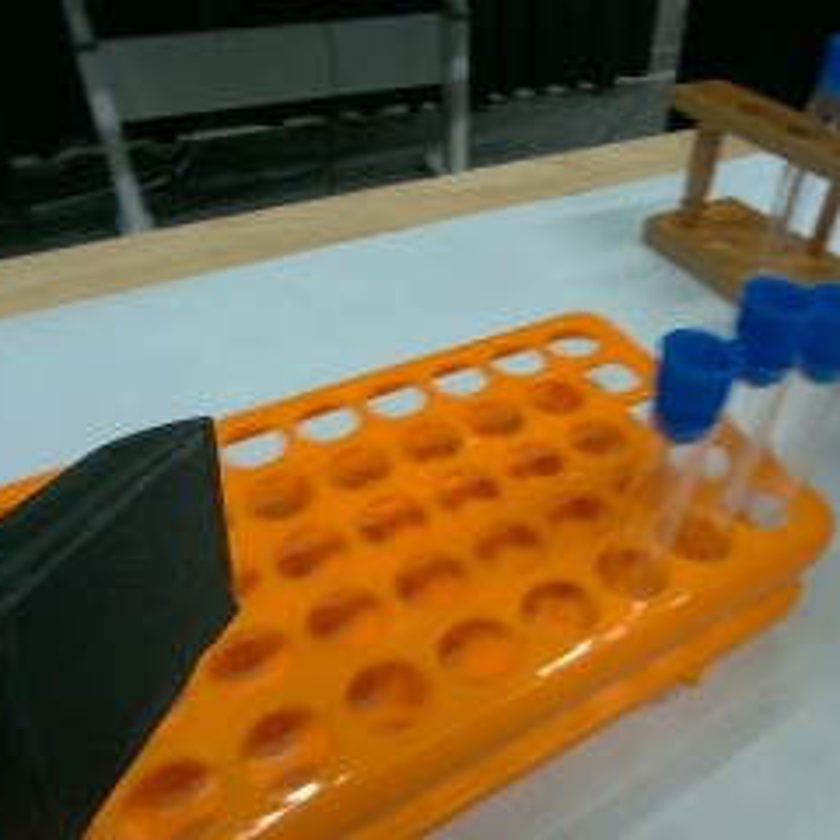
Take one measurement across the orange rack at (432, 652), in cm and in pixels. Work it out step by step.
Actual span ≈ 12.5 cm
Edges: (371, 377), (496, 789)
Apparent span = √((496 - 371)² + (789 - 377)²) = 431 px
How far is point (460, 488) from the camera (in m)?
0.215
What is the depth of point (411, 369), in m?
0.248
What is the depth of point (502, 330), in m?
0.356
